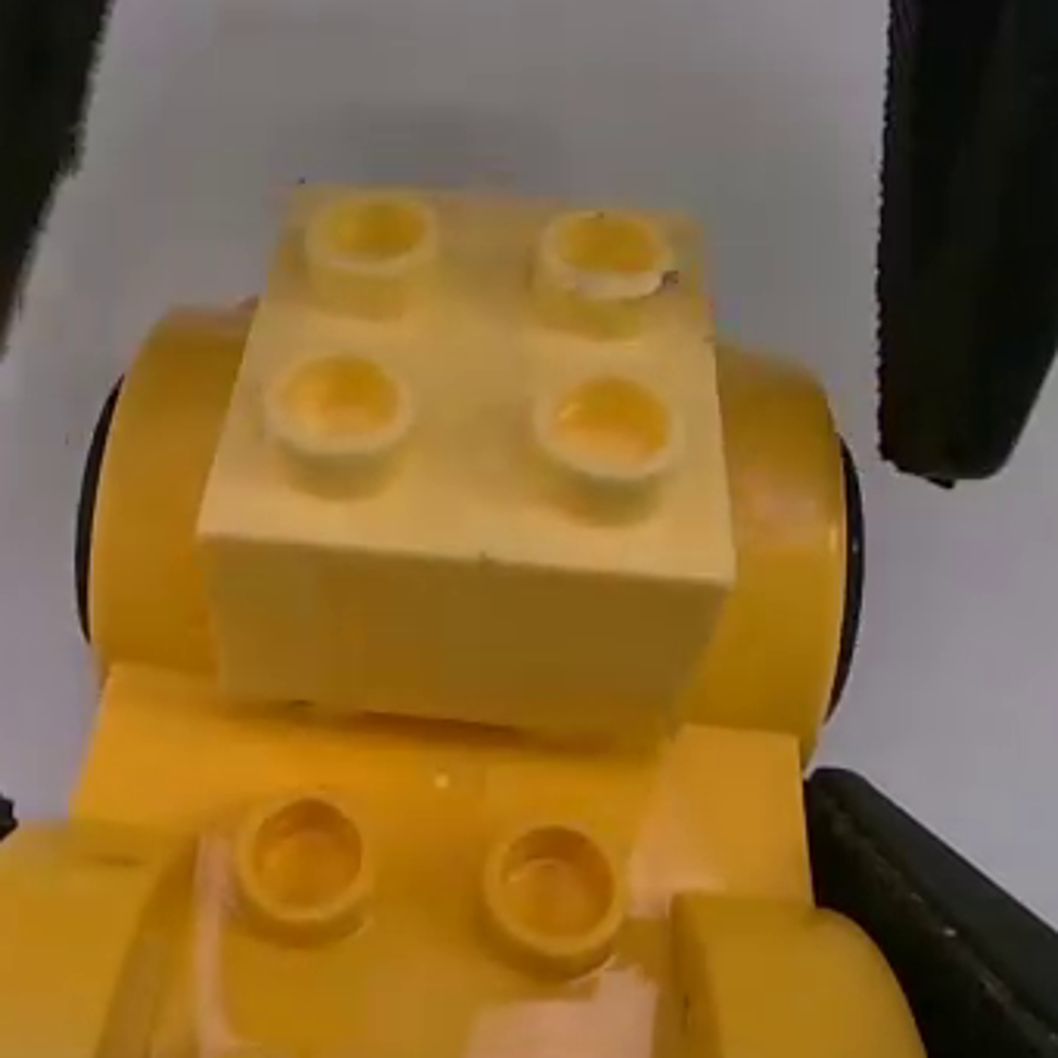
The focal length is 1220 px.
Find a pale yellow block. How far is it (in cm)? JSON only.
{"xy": [462, 468], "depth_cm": 7.5}
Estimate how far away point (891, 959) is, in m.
0.07
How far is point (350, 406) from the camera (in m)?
0.08
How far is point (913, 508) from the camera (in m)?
0.12
